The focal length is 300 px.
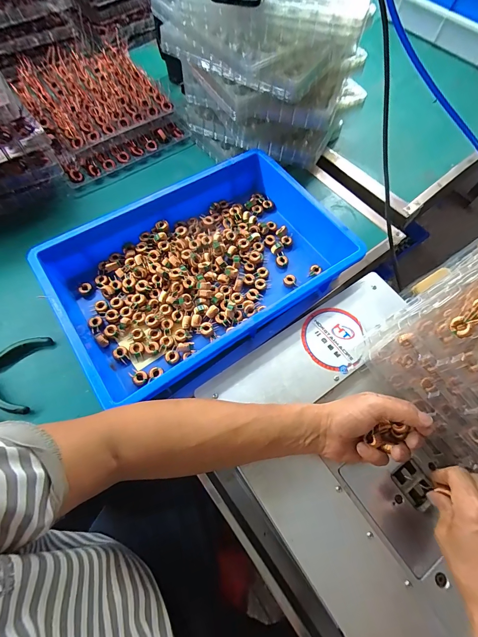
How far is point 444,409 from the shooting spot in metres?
0.37

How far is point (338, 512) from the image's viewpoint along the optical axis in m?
0.35

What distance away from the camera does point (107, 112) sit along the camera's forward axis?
2.000 feet

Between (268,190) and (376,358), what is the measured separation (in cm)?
36.3

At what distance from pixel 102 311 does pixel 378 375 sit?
1.381 feet

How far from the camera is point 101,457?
303 mm

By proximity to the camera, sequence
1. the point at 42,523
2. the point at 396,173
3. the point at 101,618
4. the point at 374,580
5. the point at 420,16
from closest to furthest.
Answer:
the point at 42,523, the point at 101,618, the point at 374,580, the point at 396,173, the point at 420,16

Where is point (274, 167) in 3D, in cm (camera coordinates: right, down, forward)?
(6.3, -26.8, 53.5)

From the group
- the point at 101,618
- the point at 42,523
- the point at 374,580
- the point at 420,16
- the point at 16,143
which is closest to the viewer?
the point at 42,523

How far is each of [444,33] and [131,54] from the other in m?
0.85

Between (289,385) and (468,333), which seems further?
(289,385)

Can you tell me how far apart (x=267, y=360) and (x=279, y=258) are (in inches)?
7.72

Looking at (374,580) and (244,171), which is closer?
(374,580)

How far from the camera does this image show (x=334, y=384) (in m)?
0.41

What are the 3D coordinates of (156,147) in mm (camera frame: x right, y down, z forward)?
(-175, -362, 640)

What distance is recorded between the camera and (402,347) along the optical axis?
0.38m

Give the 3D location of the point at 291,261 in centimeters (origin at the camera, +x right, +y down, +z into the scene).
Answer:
(9.4, -10.2, 54.1)

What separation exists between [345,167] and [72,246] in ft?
1.89

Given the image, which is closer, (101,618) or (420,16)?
(101,618)

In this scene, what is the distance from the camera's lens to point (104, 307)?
0.48m

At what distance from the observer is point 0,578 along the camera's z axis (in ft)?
0.69

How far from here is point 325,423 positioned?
342 millimetres

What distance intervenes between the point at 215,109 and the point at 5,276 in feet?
1.65
